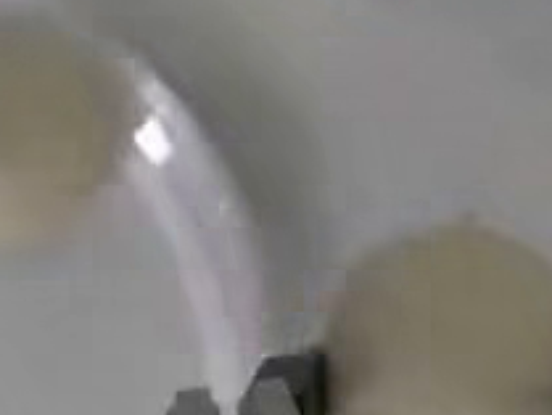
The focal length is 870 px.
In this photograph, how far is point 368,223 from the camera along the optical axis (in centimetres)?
40.6

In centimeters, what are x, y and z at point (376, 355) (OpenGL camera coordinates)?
(2.7, -3.9, -23.0)

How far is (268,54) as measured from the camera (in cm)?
39.3

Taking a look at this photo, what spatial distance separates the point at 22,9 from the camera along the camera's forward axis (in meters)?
0.349

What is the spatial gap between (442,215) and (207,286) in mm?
116

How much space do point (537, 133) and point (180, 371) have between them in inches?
7.98

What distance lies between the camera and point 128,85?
35.7 centimetres

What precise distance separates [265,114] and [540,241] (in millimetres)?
151

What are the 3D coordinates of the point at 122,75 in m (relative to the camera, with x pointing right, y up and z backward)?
(-0.058, 0.052, -0.356)

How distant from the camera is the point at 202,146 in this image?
0.364m

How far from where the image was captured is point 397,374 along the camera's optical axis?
22.7 centimetres

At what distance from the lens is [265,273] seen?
0.396 m

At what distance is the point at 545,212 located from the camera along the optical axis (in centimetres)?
42.4

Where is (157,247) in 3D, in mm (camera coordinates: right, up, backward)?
(-47, -16, -377)

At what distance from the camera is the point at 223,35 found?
1.277 feet

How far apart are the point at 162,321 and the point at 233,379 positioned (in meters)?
0.039
